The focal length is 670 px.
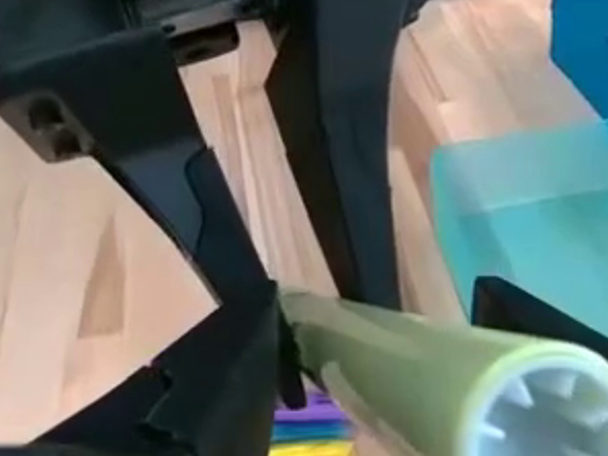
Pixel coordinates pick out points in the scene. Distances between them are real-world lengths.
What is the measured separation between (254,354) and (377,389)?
1.6 cm

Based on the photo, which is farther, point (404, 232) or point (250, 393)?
point (404, 232)

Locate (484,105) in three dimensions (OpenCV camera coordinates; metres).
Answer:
(0.159, -0.108, 0.576)

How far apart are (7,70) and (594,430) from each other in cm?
10.1

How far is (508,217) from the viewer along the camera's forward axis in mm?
492

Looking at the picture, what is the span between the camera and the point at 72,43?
4.44 inches

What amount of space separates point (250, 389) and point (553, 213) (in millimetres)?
454

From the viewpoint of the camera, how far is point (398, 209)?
1.659 feet

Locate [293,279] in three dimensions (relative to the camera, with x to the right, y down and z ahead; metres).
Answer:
(-0.007, 0.035, 0.468)

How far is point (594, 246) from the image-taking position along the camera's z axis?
47.1cm

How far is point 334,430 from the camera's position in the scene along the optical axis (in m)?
0.390

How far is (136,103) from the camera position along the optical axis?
0.114 meters

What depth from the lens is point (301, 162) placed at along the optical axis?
13.9cm

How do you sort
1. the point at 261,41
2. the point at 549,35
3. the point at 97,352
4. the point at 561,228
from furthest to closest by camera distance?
the point at 261,41 > the point at 549,35 > the point at 561,228 > the point at 97,352

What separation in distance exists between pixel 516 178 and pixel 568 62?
0.612 feet

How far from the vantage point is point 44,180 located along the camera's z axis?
0.544 m

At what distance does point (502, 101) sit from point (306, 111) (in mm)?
488

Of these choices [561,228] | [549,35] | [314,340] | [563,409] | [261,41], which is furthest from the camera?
[261,41]

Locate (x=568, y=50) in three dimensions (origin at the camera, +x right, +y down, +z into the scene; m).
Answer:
(0.245, -0.165, 0.599)

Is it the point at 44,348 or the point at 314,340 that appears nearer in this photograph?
the point at 314,340

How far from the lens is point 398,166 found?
0.534 m

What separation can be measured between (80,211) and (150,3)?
1.372 feet
